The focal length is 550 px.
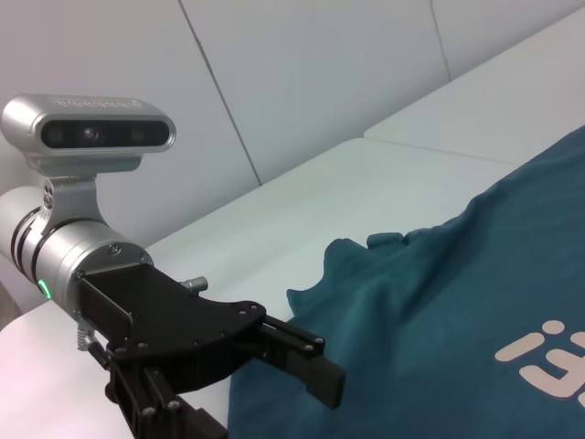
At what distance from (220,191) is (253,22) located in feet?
0.846

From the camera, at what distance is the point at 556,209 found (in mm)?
485

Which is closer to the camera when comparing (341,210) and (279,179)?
(341,210)

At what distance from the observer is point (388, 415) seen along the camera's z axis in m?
0.353

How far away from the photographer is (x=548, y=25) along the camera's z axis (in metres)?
1.004

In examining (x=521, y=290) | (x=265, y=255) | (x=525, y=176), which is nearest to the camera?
(x=521, y=290)

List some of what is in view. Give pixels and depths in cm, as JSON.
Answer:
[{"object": "shirt", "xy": [457, 293], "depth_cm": 43.0}]

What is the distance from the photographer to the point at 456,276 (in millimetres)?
448

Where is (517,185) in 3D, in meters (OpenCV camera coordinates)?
(0.215, -0.036, 0.545)

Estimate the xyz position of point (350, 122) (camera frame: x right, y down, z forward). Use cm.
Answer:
(8.8, -16.7, 92.3)

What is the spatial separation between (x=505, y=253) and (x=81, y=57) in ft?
1.934

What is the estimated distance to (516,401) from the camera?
12.89 inches

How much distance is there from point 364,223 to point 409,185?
85 millimetres

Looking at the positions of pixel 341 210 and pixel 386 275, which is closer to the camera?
pixel 386 275

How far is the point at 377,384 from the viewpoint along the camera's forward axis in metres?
0.380

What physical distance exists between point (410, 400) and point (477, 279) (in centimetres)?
12.5

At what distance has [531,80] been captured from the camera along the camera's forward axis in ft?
2.609

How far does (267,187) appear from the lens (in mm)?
845
